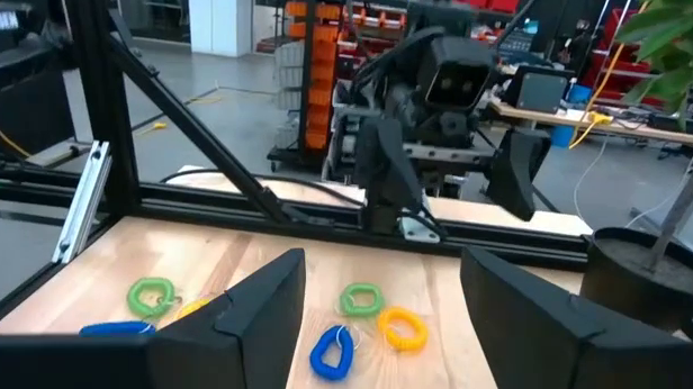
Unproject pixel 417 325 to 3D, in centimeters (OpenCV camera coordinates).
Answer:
(7.5, 13.7, 37.8)

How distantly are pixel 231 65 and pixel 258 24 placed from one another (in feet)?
2.29

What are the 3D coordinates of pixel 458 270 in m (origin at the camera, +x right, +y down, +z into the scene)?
(0.149, 0.101, 0.481)

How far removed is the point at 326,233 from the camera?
0.50m

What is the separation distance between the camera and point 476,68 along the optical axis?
277mm

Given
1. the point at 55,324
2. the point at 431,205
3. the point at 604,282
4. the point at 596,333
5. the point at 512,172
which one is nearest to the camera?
the point at 596,333

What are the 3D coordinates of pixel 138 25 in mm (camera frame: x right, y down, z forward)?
(-2880, -2348, 5037)

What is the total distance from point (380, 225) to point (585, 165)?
3823 mm

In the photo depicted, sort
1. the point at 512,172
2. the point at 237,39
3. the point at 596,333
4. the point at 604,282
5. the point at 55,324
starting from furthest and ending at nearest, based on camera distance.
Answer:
the point at 237,39, the point at 604,282, the point at 55,324, the point at 512,172, the point at 596,333

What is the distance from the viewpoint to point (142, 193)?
52.9 centimetres

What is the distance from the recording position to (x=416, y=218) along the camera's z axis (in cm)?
51.9

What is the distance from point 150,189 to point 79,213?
0.379 ft

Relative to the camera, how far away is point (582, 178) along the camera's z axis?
3.26 metres

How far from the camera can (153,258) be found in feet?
1.43

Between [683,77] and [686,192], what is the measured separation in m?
0.12

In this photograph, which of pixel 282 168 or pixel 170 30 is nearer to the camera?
pixel 282 168

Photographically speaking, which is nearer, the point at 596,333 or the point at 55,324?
the point at 596,333

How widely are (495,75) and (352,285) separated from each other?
0.27m

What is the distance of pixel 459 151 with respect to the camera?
0.31 metres

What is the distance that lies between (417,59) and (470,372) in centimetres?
29.7

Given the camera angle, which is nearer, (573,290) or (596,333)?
(596,333)

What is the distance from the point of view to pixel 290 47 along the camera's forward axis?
2.42 meters

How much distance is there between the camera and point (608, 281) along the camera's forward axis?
0.38m
